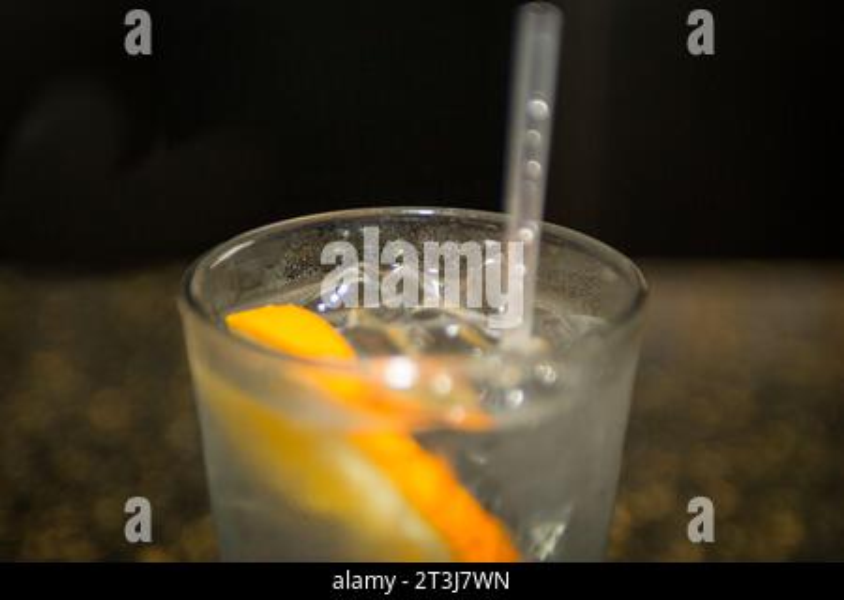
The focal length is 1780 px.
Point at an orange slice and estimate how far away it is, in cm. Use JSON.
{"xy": [364, 456], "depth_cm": 30.7}
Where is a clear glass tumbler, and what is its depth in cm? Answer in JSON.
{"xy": [413, 404], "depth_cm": 30.1}
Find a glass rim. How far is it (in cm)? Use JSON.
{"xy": [400, 210], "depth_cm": 36.4}
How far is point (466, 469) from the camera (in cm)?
31.2
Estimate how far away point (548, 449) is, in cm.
31.9
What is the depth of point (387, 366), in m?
0.299
